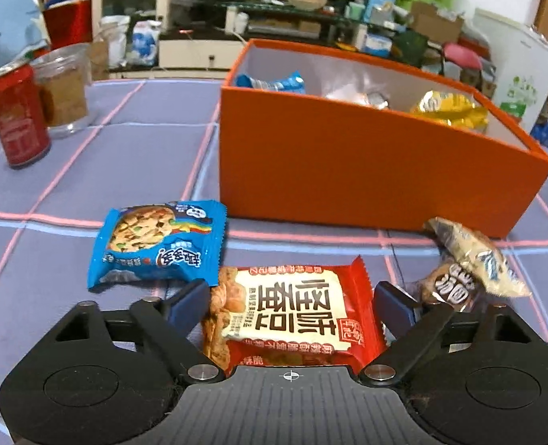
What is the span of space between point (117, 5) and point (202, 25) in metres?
0.546

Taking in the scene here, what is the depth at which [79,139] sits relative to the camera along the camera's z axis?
0.972 feet

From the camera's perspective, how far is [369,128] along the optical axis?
0.172m

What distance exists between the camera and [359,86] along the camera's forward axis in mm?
311

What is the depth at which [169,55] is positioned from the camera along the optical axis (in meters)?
1.291

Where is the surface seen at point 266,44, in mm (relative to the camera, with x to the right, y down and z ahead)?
(-11, -191, 282)

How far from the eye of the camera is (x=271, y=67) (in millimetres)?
299

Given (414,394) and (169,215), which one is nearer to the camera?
(414,394)

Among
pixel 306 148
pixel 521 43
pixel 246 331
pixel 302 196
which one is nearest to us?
pixel 246 331

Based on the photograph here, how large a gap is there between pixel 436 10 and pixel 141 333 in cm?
188.0

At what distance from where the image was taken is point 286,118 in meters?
0.171

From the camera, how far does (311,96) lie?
0.529 ft

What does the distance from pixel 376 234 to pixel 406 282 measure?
49 millimetres

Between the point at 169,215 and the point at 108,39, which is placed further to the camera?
the point at 108,39

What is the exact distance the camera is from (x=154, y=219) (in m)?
0.187

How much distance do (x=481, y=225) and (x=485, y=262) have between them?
7.8 centimetres

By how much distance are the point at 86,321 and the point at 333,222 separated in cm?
19.0

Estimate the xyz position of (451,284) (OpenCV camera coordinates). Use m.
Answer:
(0.117, 0.042, 0.170)

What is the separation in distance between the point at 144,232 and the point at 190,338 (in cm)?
7.2

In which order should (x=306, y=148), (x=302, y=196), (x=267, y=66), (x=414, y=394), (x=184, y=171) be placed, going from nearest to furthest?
(x=414, y=394) < (x=306, y=148) < (x=302, y=196) < (x=184, y=171) < (x=267, y=66)

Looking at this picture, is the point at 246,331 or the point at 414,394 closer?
the point at 414,394

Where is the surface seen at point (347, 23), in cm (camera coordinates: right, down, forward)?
(37.3, -104.9, 129.5)

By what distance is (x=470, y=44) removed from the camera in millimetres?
1259
